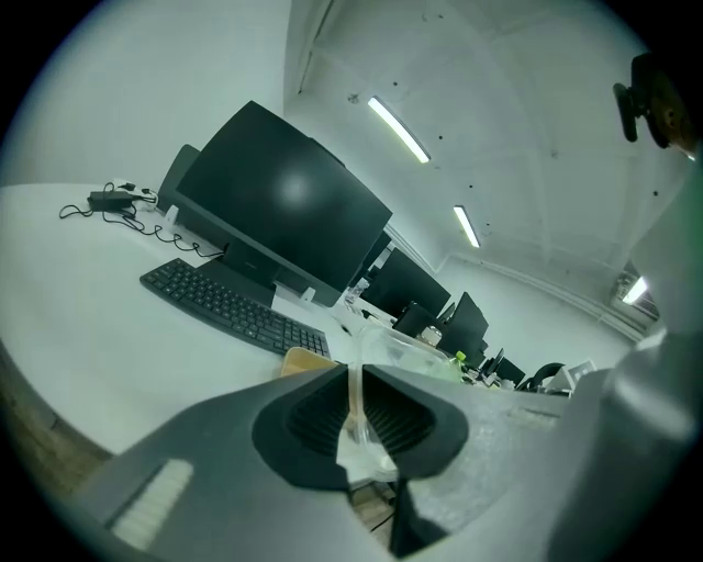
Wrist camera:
Which is closer: point x=374, y=287, the spot at x=304, y=361? spot at x=304, y=361
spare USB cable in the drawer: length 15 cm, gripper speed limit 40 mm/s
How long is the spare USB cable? 15 cm
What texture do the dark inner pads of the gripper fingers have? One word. Ribbed
Assess if point x=300, y=352 is at a larger distance from the camera than point x=198, y=259. Return a boolean. False
Which one is deeper in the image, point x=467, y=143 or point x=395, y=183? point x=395, y=183
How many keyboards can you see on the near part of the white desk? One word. One
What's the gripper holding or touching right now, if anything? Something clear, maybe a plastic container
